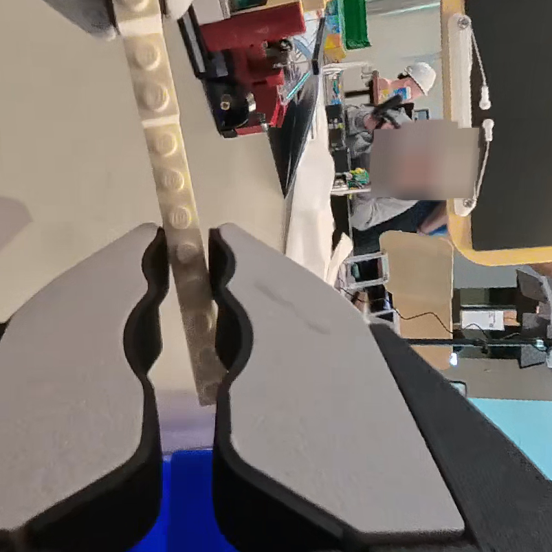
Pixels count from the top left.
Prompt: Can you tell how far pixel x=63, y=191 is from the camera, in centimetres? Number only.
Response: 16.6

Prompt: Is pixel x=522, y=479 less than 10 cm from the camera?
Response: yes

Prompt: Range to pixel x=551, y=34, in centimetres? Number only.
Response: 64.2

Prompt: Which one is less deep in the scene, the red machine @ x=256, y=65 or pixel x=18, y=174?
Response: pixel x=18, y=174

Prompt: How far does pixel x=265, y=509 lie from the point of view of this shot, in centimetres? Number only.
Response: 7.0

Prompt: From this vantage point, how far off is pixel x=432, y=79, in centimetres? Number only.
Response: 403.7

